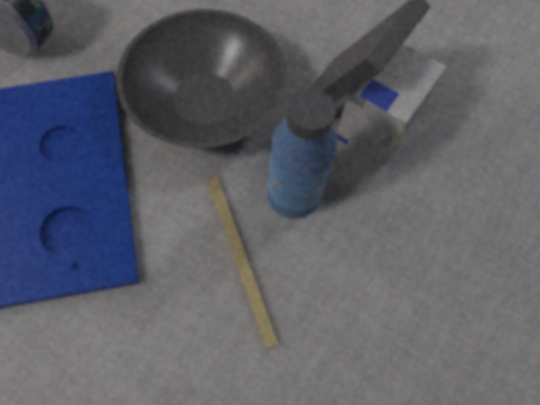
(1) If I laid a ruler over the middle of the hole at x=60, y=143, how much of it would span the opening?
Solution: 1.4 inches
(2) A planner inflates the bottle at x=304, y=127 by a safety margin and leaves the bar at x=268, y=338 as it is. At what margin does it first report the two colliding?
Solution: 1.3 inches
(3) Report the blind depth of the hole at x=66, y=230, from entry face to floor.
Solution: 0.3 inches
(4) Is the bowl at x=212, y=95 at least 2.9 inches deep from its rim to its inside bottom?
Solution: No
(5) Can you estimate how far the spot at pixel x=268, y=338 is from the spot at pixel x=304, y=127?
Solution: 6.4 inches
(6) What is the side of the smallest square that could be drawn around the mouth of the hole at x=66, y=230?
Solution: 1.7 inches
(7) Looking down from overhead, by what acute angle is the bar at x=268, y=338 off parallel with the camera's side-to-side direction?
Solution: 70 degrees
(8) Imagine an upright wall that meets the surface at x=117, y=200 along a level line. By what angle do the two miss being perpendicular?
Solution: 0 degrees
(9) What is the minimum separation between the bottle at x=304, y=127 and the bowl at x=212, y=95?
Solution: 1.1 inches
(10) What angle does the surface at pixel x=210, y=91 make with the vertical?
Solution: 90 degrees
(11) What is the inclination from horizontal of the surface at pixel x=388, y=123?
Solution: 89 degrees
